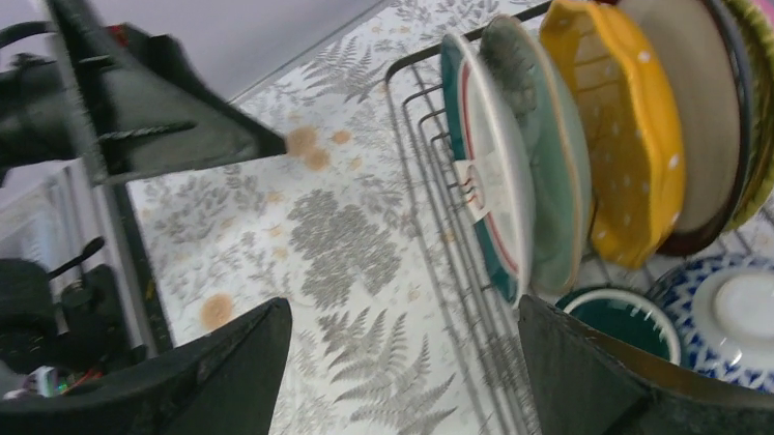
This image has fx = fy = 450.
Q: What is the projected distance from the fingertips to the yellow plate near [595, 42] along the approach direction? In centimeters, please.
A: 18.3
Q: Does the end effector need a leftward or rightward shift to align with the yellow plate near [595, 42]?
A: right
